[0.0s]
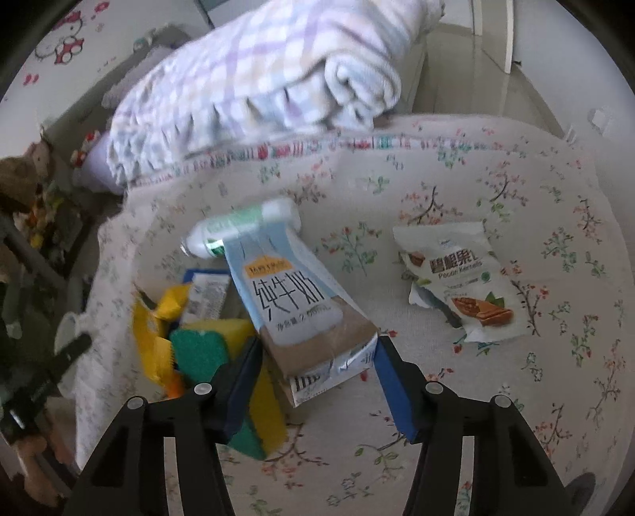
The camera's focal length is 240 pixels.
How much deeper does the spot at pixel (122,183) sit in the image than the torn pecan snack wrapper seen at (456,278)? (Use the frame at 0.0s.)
Approximately 27.7cm.
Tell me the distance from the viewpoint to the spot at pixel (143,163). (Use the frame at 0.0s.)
Depth: 37.3cm.
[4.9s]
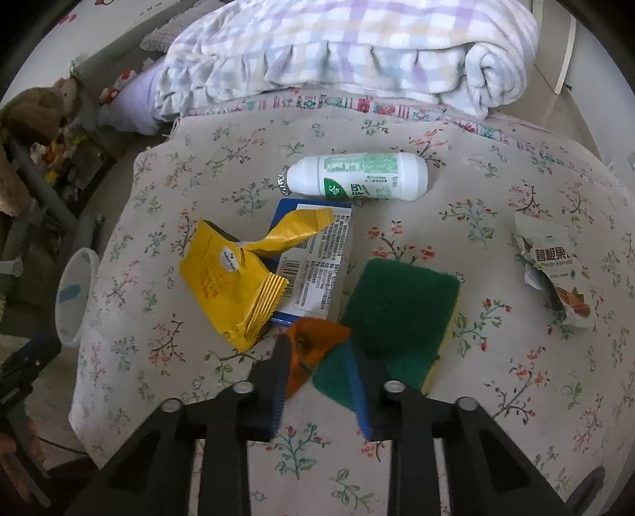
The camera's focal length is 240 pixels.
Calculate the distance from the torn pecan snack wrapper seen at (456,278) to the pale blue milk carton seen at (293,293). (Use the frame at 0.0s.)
Best guess: 11.2cm.
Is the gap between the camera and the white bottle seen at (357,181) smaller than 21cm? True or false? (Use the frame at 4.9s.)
true
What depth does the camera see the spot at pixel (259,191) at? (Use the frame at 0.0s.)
It's about 25.1cm away.
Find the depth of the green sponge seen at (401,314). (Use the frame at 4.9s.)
Looks like 12.2cm.
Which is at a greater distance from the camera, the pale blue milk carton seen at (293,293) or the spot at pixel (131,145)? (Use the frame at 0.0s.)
The spot at pixel (131,145), I'd say.
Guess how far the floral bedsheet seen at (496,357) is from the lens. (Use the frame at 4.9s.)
Roughly 13.0cm.
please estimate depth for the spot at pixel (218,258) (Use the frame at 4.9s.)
Roughly 17.2cm from the viewpoint.
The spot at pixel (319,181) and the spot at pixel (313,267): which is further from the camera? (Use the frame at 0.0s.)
The farther one is the spot at pixel (319,181).
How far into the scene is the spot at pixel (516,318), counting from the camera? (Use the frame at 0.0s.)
12.1cm.
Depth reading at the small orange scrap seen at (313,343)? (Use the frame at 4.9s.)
The depth is 12.8cm.
